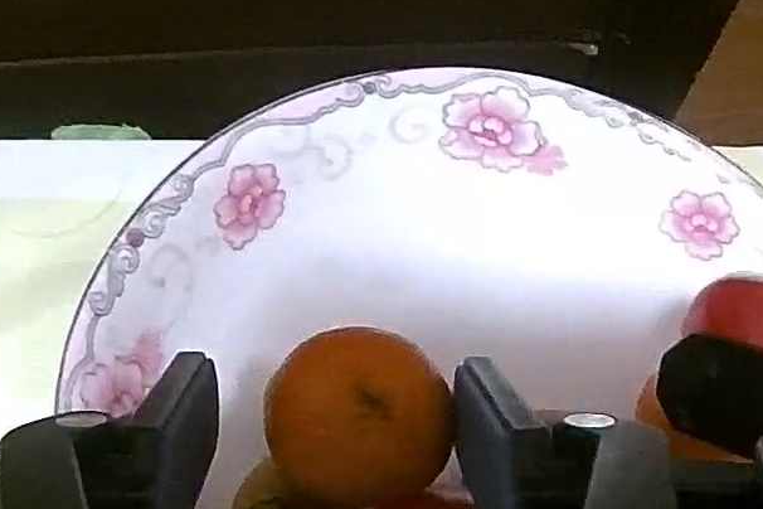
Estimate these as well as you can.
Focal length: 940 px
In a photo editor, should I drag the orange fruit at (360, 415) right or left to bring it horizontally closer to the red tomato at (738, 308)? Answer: right
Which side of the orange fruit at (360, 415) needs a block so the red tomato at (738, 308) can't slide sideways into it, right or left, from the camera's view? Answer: right
